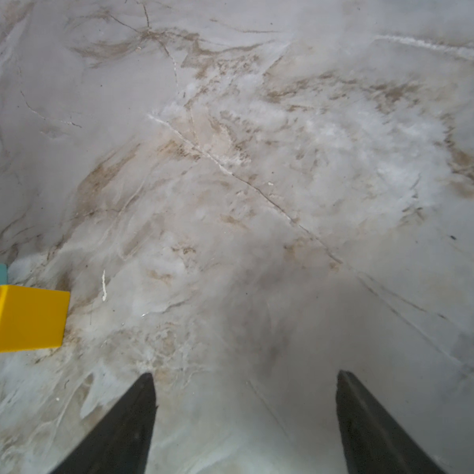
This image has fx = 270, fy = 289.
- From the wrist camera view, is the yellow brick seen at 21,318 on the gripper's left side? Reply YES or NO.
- YES.
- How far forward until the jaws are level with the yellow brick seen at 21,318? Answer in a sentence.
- The approach depth from the fingertips to the yellow brick seen at 21,318 is about 1.8 inches.
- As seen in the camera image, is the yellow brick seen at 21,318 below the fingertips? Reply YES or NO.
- NO.
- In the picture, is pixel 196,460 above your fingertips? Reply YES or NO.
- NO.
